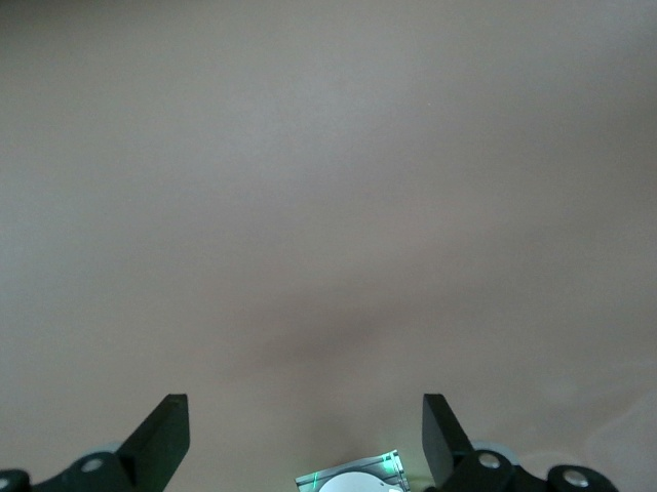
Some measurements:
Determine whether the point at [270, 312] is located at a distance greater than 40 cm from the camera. yep
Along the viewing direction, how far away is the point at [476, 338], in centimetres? Depth: 66.8 cm.
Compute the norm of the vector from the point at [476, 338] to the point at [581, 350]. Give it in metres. 0.184 m
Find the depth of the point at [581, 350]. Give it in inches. Roughly 26.5 in.
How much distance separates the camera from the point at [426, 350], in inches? The camera is 26.4 in from the point at [426, 350].
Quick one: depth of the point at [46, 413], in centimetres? Around 68.4 cm.
